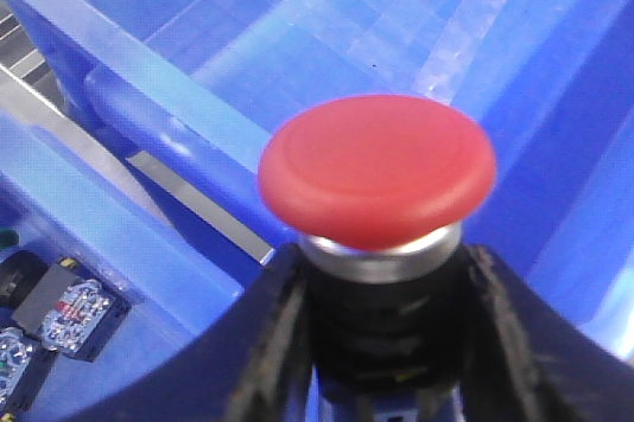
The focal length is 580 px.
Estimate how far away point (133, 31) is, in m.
0.387
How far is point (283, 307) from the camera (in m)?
0.092
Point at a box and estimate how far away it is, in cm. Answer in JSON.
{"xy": [392, 25], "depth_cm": 44.1}
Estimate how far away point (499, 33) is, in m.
0.451
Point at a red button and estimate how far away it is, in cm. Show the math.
Position in the image: (378, 170)
Endpoints: (258, 173), (495, 173)
Apparent span = 495 - 258 = 237 px
Physical span: about 3.8 cm
Distance from the camera = focal length * physical span / apparent span = 580 * 3.8 / 237 = 9.3 cm
